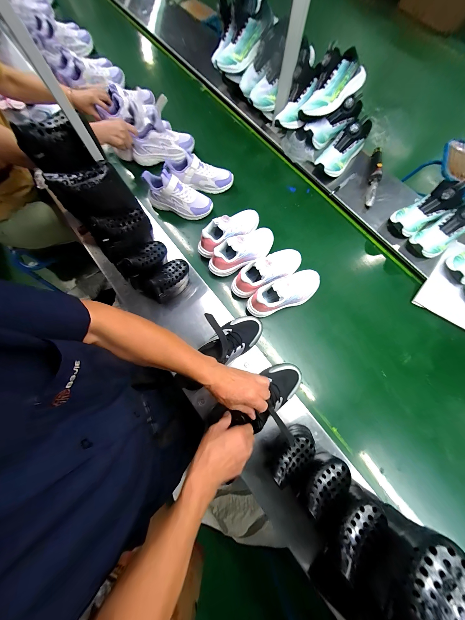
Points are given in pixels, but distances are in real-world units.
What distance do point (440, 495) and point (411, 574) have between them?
0.352m

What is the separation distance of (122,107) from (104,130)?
17.2 cm

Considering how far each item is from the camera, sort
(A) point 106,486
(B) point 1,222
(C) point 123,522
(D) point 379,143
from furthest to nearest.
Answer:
(D) point 379,143
(B) point 1,222
(C) point 123,522
(A) point 106,486

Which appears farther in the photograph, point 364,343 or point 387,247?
point 387,247

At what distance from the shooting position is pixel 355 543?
0.368m

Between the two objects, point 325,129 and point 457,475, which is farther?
point 325,129

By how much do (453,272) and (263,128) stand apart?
0.875m

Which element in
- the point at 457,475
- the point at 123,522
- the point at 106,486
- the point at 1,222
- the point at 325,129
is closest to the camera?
the point at 106,486

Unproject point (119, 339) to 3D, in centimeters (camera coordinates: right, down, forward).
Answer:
(-16.9, 4.3, 31.1)

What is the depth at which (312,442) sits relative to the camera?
18.24 inches

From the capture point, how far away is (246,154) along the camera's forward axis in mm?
952

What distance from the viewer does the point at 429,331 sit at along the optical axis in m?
0.642

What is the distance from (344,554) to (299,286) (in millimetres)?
568

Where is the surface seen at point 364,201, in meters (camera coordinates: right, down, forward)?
(0.461, -0.377, 0.726)

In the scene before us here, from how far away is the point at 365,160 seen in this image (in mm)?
752

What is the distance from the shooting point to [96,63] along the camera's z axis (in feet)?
2.826

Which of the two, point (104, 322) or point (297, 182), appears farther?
point (297, 182)

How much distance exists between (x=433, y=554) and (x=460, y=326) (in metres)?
0.586

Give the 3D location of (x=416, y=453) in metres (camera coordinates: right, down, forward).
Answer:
(0.486, 0.380, 0.549)

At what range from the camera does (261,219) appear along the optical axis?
75.7 centimetres

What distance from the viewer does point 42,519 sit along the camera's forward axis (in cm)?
16.2

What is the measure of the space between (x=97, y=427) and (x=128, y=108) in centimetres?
101.9

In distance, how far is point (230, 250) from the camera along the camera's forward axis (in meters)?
0.652
